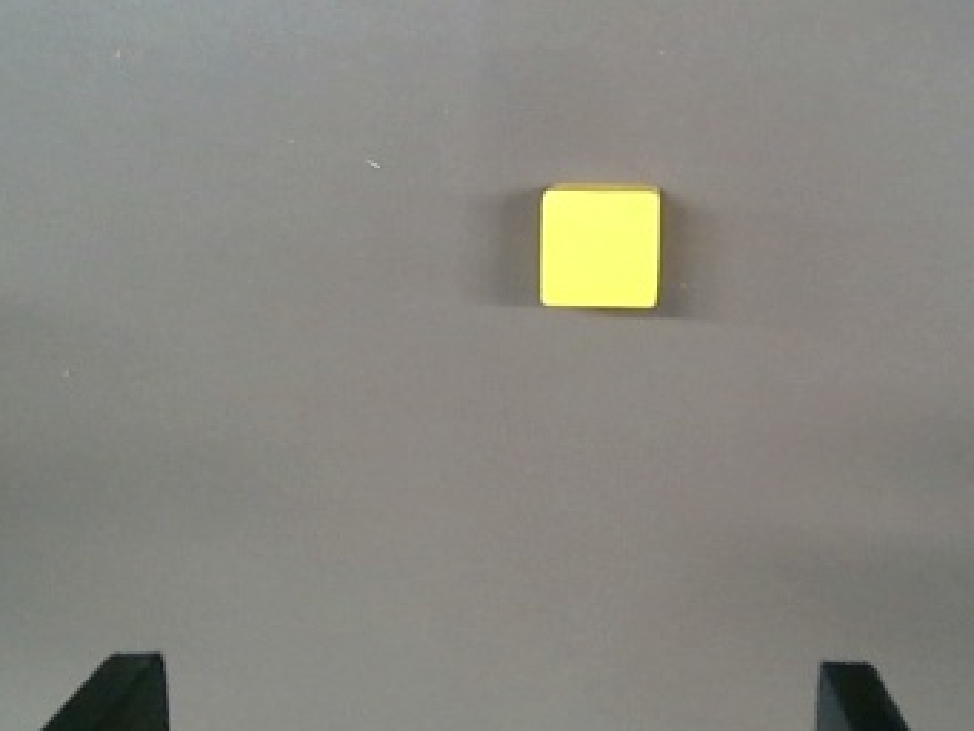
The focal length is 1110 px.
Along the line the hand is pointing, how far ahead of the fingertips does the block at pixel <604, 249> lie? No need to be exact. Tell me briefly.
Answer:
The block at pixel <604, 249>: 31 cm.
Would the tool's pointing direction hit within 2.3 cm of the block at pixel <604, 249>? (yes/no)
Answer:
No
